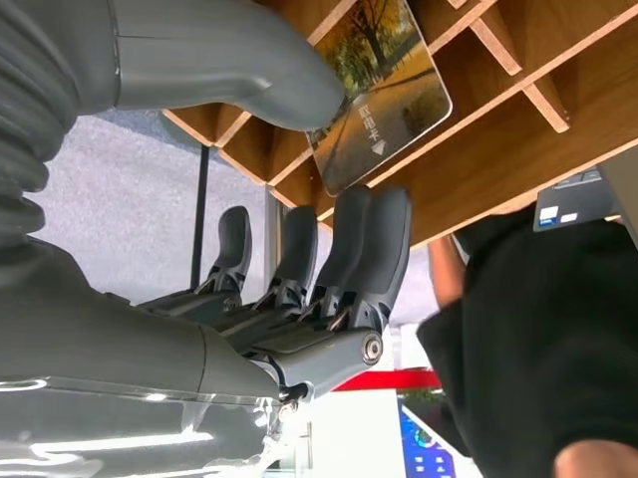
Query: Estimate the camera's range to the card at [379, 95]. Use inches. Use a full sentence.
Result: Measured from the camera, the card at [379, 95] is 5.3 in away.
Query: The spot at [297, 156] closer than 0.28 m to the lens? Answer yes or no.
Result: yes
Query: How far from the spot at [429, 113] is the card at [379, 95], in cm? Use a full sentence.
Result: The straight-line distance between the card at [379, 95] and the spot at [429, 113] is 1.9 cm.
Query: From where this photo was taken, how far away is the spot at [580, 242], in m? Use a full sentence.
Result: The spot at [580, 242] has a depth from the camera of 0.513 m.
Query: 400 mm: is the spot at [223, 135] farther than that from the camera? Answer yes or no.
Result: no
